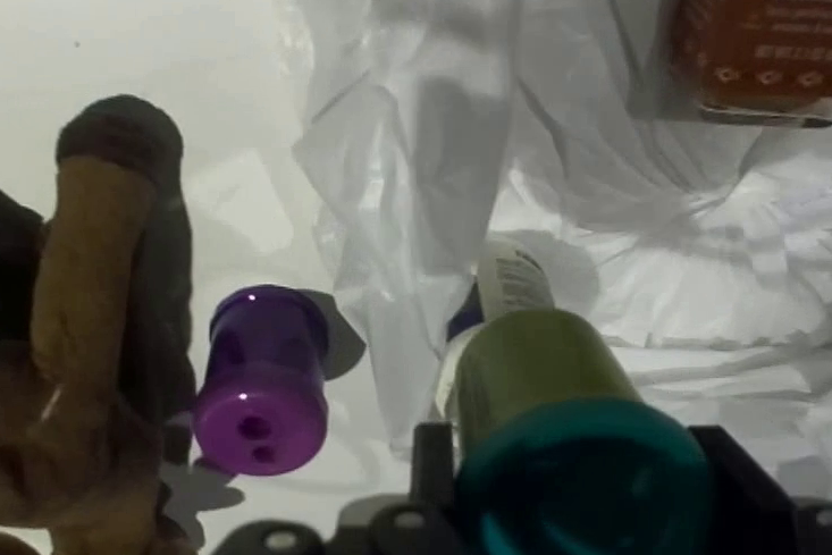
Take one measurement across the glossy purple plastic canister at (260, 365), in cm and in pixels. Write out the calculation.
Actual span ≈ 7.1 cm
Edges: (259, 475), (262, 285)
Apparent span = √((262 − 259)² + (475 − 285)²) = 190 px
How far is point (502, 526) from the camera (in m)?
0.160
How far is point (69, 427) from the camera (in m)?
0.247
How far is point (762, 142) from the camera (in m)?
0.279
